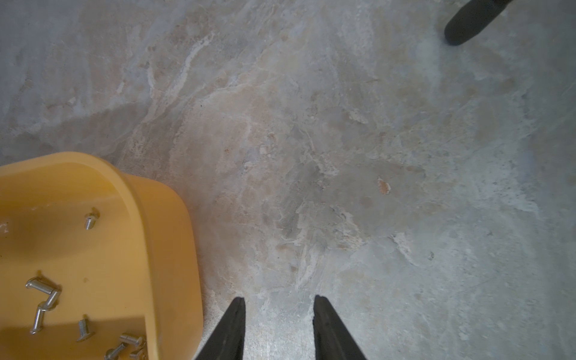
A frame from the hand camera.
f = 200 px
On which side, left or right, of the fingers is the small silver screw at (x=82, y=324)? left
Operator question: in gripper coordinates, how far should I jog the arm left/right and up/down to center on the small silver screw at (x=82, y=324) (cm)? left by 17.7 and down by 9.2
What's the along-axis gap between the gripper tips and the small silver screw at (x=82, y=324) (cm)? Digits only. 4.7
